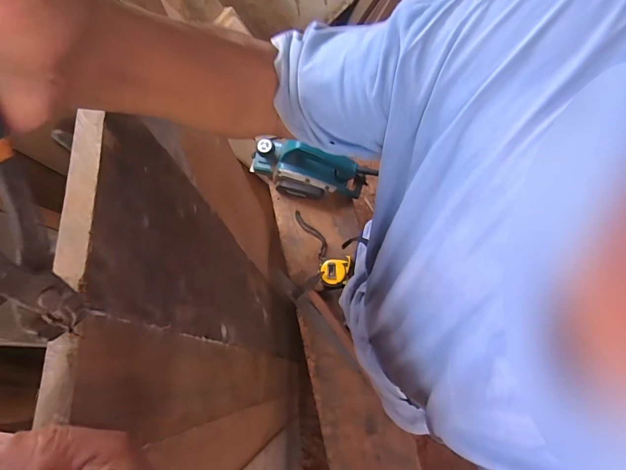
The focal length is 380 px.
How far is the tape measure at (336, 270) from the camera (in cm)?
84.4
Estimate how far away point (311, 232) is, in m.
0.876
